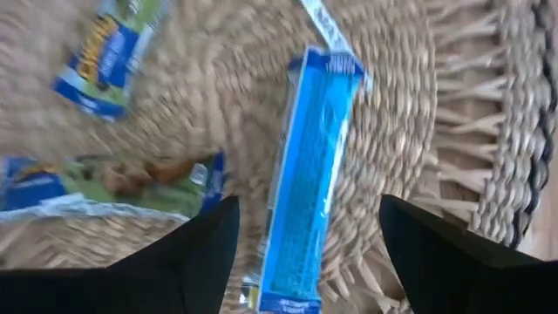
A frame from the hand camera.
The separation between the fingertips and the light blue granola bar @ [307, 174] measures 2.9 centimeters.
